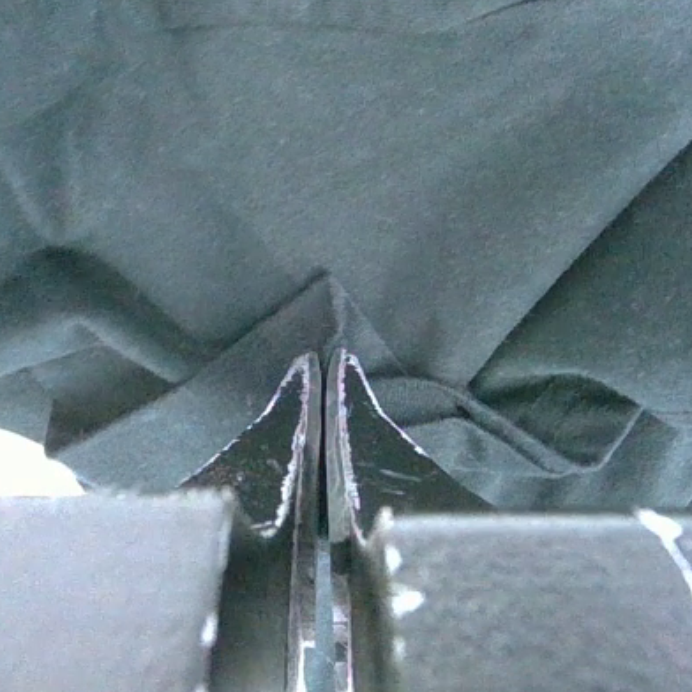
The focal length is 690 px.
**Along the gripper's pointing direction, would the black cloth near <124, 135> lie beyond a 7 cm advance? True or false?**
False.

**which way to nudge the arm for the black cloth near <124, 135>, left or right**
left

